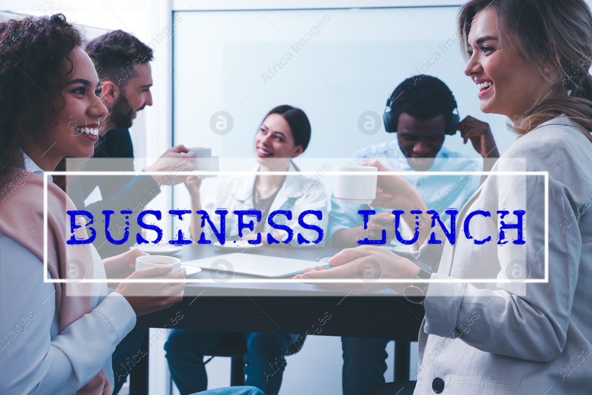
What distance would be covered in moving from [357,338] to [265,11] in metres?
1.97

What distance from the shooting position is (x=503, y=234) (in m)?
0.68

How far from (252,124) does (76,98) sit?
5.96 feet

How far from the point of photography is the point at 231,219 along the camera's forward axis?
2.31 metres

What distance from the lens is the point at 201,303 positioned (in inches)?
41.1

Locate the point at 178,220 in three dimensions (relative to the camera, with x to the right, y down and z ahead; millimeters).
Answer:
(-788, 153, 2723)

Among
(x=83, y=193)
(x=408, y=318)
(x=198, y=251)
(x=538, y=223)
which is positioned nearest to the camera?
(x=538, y=223)

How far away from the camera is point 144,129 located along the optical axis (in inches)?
105

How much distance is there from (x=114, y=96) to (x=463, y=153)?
1.93 metres

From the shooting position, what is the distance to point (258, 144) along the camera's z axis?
226cm

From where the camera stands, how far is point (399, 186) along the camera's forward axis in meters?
1.25

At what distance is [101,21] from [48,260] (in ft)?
7.86

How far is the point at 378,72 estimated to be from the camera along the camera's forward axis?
2422 mm

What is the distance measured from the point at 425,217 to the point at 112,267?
95 centimetres

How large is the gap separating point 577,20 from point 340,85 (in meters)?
1.75

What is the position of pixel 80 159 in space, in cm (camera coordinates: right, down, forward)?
(-65, -11, 123)

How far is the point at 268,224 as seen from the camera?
7.21 feet

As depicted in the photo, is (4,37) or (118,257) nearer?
(4,37)

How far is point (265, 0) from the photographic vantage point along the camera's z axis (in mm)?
2488

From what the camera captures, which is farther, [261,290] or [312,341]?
[312,341]

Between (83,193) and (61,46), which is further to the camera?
(83,193)

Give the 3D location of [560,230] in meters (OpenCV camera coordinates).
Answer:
(0.41, 0.05, 0.64)

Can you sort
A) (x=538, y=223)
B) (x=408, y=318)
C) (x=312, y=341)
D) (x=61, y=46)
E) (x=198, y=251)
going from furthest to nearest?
(x=312, y=341)
(x=198, y=251)
(x=408, y=318)
(x=61, y=46)
(x=538, y=223)
